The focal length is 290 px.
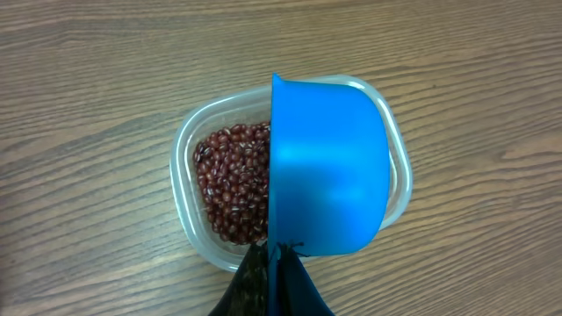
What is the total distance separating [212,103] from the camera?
185mm

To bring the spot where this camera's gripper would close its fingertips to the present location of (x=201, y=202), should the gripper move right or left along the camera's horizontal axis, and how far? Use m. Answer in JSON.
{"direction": "left", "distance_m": 0.053}

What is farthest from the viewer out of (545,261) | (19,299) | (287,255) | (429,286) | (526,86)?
(526,86)

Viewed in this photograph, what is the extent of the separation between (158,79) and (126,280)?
0.17 meters

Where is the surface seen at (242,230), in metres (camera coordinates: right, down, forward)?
(-0.026, 0.053, 0.204)

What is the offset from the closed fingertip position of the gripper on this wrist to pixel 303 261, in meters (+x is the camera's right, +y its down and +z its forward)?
(0.022, 0.056, 0.151)

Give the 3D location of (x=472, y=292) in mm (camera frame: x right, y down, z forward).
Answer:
(187, 131, 271)

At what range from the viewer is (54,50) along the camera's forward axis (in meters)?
0.24

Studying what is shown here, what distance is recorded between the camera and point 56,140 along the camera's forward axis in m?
0.23

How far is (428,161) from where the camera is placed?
290mm

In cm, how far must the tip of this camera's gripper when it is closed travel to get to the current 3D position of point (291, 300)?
3.6

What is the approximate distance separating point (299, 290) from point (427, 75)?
31.6 cm

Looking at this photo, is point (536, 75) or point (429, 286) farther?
point (536, 75)

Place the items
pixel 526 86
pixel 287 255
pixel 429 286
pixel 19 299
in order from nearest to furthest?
1. pixel 287 255
2. pixel 19 299
3. pixel 429 286
4. pixel 526 86

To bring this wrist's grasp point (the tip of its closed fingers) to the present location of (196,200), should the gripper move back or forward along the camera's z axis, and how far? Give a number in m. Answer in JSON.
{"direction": "forward", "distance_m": 0.086}

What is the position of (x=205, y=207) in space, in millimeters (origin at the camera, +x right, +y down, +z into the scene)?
(-51, 36, 199)

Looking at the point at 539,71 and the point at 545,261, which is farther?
the point at 539,71

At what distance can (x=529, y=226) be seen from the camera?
298 millimetres

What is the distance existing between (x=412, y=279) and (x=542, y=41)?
0.34m

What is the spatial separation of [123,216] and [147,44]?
15.5 centimetres

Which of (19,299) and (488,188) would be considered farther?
(488,188)

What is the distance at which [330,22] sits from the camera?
0.30 meters

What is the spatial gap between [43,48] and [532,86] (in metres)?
0.51

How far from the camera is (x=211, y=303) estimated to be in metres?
0.23

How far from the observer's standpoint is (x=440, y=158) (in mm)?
293

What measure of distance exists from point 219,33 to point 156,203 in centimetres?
16.8

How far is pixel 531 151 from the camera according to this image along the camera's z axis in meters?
0.32
